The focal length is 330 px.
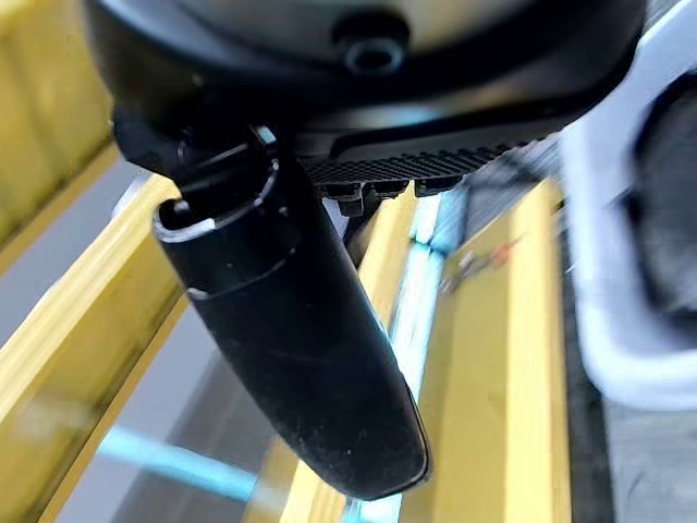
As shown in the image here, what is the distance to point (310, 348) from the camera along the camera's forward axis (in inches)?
2.47

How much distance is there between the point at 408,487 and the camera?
0.083 meters

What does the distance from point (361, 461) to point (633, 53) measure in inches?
3.49

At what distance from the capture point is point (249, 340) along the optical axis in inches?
2.39

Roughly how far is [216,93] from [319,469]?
77mm

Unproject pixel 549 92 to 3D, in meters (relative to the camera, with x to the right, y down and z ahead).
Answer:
(0.030, -0.027, 0.048)

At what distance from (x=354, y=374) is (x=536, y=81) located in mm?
58

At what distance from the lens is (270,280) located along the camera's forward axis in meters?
0.056

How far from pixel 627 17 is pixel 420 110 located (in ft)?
0.092

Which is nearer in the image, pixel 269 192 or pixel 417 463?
pixel 269 192

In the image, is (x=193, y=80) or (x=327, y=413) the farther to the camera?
(x=327, y=413)

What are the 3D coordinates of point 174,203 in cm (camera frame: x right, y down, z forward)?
(-3.1, -1.3, 5.9)

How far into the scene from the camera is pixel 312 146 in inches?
2.38

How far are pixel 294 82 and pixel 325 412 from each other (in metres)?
0.060

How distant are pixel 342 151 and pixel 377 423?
0.057m

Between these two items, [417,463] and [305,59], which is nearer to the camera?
[305,59]

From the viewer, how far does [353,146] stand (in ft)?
0.197

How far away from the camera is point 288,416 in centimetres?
6.8

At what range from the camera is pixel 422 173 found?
7.2cm

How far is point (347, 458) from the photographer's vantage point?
0.074m

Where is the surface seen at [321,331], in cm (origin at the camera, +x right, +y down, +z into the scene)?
(-0.5, 1.1, 6.2)
